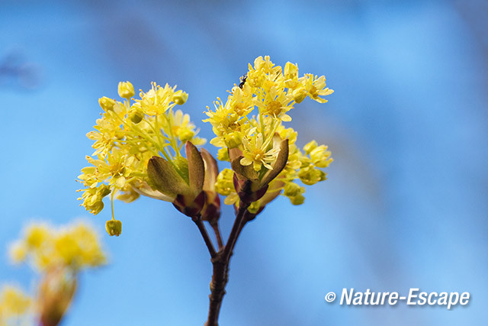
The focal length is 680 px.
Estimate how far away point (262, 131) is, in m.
0.199
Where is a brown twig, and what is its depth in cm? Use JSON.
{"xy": [204, 235], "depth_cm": 20.0}
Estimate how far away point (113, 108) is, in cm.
20.1
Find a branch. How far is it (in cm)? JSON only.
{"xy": [235, 230], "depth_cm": 20.0}
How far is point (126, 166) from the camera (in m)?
0.195
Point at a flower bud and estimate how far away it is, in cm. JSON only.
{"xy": [311, 175], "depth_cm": 20.8}
